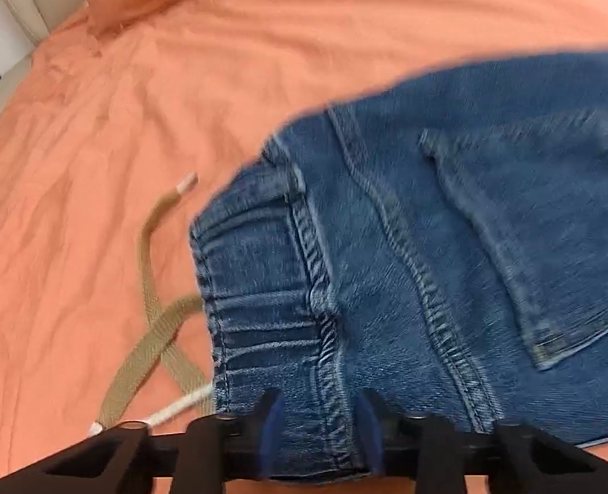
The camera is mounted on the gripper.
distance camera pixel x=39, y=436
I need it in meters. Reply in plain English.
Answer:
From the viewpoint of this photo, pixel x=39, y=436 is 0.207 meters away.
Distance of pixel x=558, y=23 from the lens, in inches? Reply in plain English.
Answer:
Pixel x=558, y=23 has a depth from the camera of 12.7 inches.
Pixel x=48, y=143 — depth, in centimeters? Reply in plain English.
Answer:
From the lens, pixel x=48, y=143 is about 43.5 centimeters away.
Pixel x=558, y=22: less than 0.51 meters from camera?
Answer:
Yes
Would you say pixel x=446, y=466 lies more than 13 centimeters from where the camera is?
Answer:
No
